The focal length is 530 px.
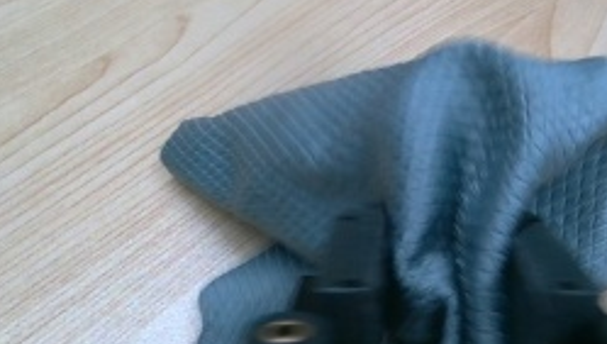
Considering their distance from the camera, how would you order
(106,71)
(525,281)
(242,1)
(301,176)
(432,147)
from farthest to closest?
(242,1) → (106,71) → (301,176) → (432,147) → (525,281)

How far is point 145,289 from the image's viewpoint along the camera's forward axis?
151 millimetres

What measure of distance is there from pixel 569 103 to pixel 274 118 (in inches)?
2.76

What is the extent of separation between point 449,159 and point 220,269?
7.9cm

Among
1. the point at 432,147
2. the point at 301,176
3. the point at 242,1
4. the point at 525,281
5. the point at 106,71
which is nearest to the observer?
the point at 525,281

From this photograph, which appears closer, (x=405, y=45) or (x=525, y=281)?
(x=525, y=281)

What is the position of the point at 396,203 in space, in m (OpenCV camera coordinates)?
(0.017, 0.006, 0.098)

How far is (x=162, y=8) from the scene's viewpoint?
22.4 cm

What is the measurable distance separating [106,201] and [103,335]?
0.043 meters

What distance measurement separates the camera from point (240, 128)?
14.7 cm

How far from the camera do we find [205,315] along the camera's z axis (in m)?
0.139

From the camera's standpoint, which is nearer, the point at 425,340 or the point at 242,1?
the point at 425,340

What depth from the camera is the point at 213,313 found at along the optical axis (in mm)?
136

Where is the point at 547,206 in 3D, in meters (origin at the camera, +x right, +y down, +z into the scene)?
(0.053, 0.007, 0.108)

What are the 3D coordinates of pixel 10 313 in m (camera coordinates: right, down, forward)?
(-0.076, 0.038, 0.149)

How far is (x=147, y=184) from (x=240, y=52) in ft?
0.212

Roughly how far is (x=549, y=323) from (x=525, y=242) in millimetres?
18

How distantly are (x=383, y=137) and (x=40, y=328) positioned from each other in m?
0.106

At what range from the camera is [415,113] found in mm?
99

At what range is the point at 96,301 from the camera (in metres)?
0.150

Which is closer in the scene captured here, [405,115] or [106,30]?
[405,115]

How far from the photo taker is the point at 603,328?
0.210 ft

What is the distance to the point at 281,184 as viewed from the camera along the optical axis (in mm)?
134
